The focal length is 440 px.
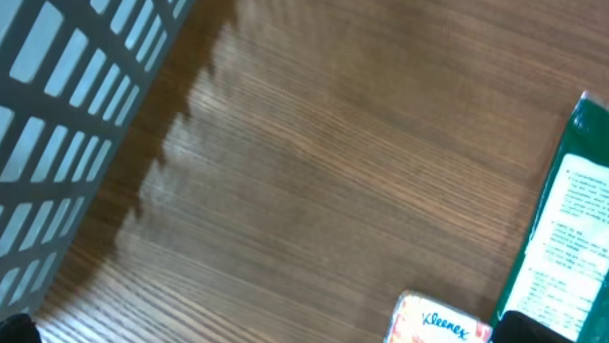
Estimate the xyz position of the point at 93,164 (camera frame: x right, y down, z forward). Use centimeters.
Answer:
(-13.1, -0.5, 26.2)

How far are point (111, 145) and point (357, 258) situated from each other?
179 millimetres

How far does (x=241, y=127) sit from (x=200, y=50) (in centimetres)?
6.3

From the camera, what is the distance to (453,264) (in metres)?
0.301

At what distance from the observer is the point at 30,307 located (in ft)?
0.894

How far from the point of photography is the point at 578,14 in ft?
1.046

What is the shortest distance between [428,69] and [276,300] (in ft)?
0.625

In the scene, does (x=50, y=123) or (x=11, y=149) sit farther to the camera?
(x=50, y=123)

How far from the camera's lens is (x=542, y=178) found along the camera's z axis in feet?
1.010

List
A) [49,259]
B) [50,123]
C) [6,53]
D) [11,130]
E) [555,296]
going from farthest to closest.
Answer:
[555,296] > [49,259] > [50,123] > [11,130] > [6,53]

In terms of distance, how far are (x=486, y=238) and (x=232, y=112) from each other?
193 millimetres

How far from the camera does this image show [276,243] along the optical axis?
298 millimetres

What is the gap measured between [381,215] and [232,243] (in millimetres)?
103

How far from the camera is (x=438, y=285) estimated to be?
300mm

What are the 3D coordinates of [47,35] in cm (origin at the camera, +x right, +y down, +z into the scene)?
(-9.5, -5.0, 15.5)

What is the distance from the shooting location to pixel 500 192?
0.306m

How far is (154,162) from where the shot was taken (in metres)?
0.300

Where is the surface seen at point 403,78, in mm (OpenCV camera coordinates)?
(67, -64, 311)

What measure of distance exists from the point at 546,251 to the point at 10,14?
0.313 meters

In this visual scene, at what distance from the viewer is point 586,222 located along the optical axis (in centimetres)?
29.4

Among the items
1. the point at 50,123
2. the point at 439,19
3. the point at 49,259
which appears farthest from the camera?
the point at 439,19

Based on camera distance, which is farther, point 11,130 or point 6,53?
point 11,130
